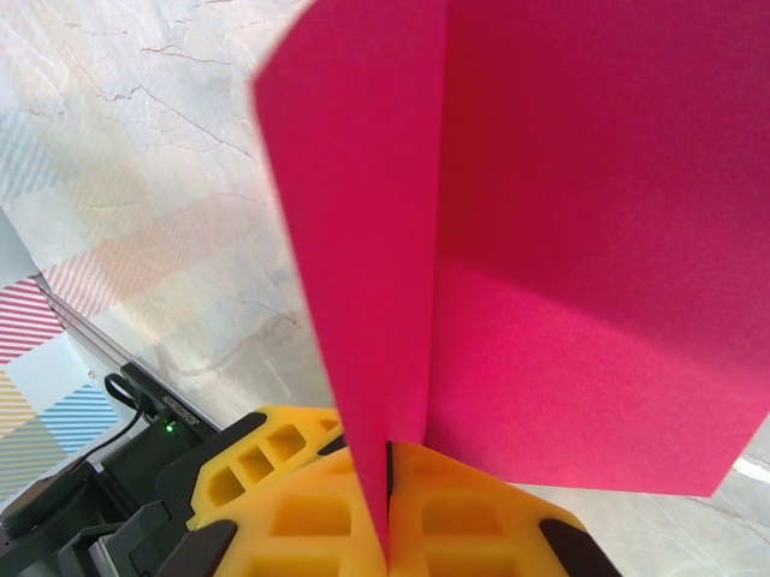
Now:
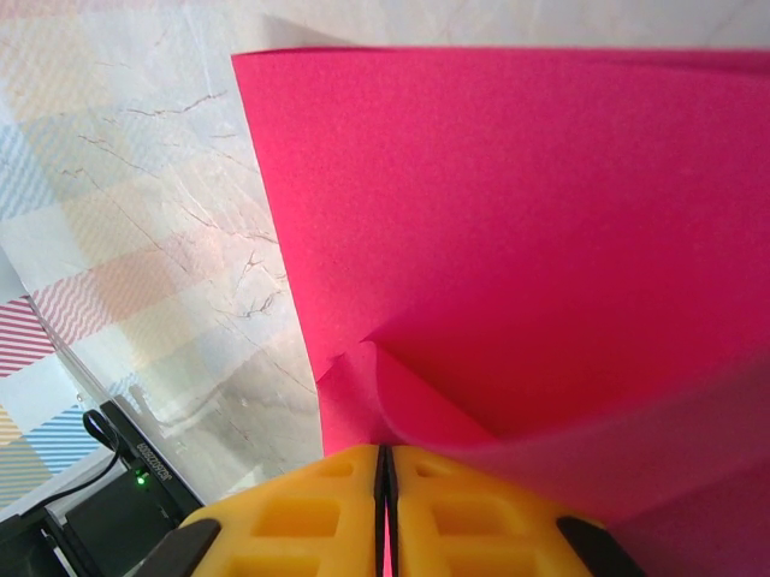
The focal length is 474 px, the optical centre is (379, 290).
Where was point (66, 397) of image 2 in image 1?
[77, 376]
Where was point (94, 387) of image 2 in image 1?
[111, 356]
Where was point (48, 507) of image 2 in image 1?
[86, 457]
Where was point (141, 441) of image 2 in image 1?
[165, 394]
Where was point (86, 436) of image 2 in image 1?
[100, 412]
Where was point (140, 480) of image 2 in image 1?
[168, 427]
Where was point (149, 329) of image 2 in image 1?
[195, 247]
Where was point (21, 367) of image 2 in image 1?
[30, 347]
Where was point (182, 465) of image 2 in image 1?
[213, 402]
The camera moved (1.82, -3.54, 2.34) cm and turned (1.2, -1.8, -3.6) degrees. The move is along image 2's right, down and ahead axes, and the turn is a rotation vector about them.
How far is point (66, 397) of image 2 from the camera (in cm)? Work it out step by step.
In image 1: (77, 376)
Lens distortion: small
Corrected for the turn = (77, 376) rotated by (-1.2, 1.8, 3.6) degrees = (92, 366)
Shift in y = 366 - 397 = -31 px
Pixels from centre = 366 - 290 = 76 px
Depth = (focal length * move down - pixels from centre * move ahead) / shift = (474 * (-3.54) - 76 * 2.34) / (-31) = (-1677.96 - 177.84) / (-31) = -1855.8 / (-31) = 59.9 cm
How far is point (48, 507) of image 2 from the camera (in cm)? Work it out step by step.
In image 1: (86, 457)
Lens distortion: small
Corrected for the turn = (86, 457) rotated by (-1.2, 1.8, 3.6) degrees = (94, 447)
Shift in y = 447 - 507 = -60 px
Pixels from centre = 447 - 290 = 157 px
Depth = (focal length * move down - pixels from centre * move ahead) / shift = (474 * (-3.54) - 157 * 2.34) / (-60) = (-1677.96 - 367.38) / (-60) = -2045.34 / (-60) = 34.1 cm
